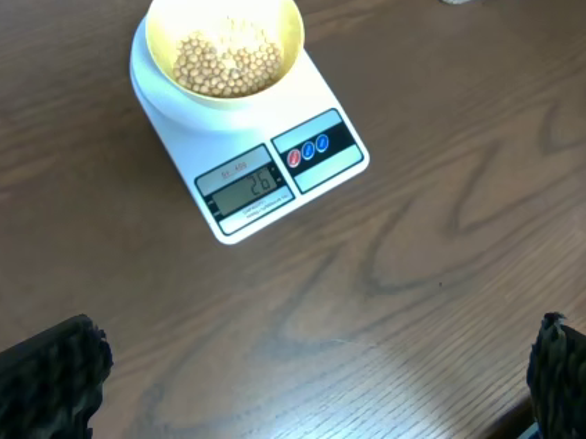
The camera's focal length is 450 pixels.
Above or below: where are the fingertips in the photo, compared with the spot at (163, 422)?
above
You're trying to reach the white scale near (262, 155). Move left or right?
left
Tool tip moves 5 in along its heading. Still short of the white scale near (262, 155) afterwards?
yes
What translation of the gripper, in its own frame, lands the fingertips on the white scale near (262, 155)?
left 2.0 in, down 2.8 in, forward 11.2 in
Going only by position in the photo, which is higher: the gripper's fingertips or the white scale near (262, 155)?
the white scale near (262, 155)
